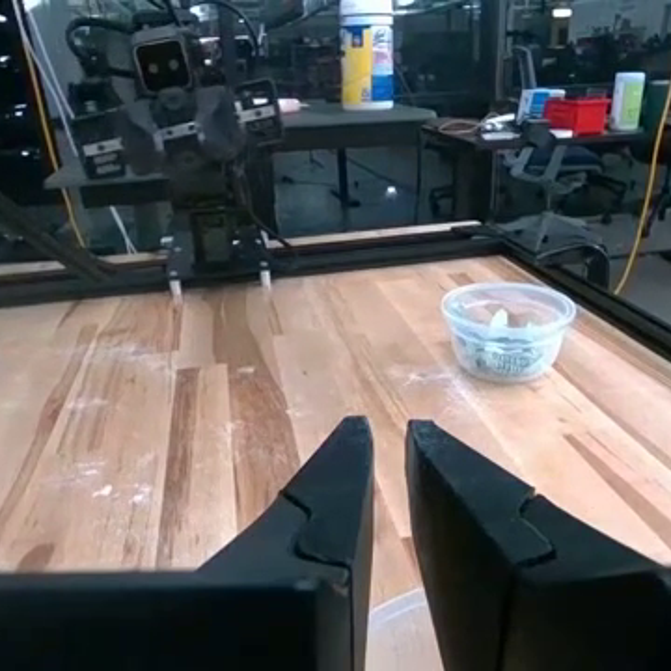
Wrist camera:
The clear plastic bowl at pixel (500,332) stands 4.8 centimeters high.
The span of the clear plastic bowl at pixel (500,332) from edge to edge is 8.8 centimeters.
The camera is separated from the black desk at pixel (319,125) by 122.1 centimeters.
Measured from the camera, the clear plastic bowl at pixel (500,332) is 47.0 centimeters away.
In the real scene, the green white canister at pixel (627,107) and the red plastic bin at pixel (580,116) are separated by 20.3 centimeters, point to point.
